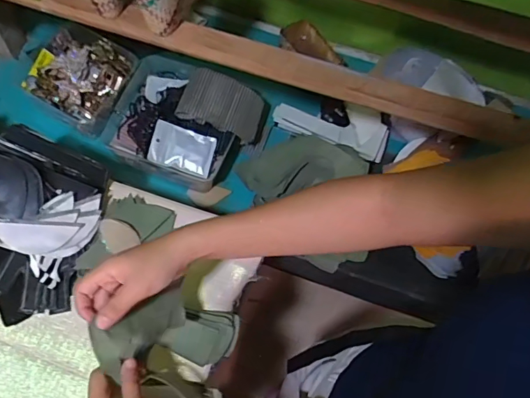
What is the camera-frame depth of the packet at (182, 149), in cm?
72.3
